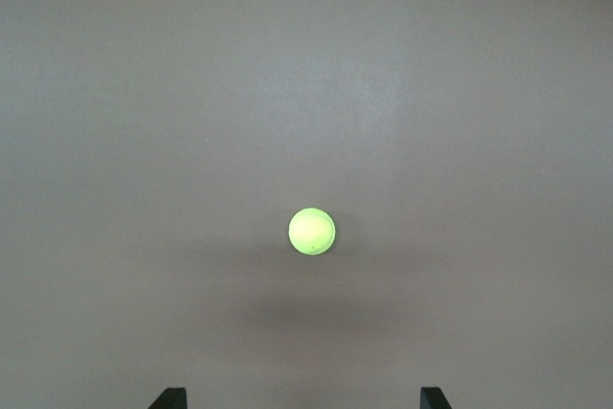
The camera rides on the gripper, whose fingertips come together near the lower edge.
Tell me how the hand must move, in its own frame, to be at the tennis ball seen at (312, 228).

15mm to the left, then 52mm up, then 383mm forward

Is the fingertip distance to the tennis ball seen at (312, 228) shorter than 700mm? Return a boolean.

true

